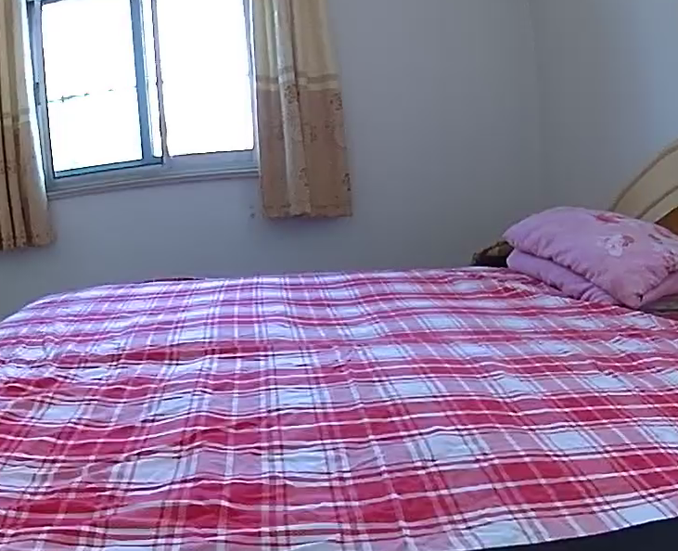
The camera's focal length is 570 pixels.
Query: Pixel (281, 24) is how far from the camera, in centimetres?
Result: 198.8 cm
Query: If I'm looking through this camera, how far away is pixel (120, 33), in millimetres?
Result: 2046 mm
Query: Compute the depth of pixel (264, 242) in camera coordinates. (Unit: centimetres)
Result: 217.1 cm
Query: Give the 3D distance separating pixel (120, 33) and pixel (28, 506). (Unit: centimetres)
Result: 210.4 cm
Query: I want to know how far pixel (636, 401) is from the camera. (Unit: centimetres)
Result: 69.0 cm
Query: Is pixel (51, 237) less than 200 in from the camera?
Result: yep
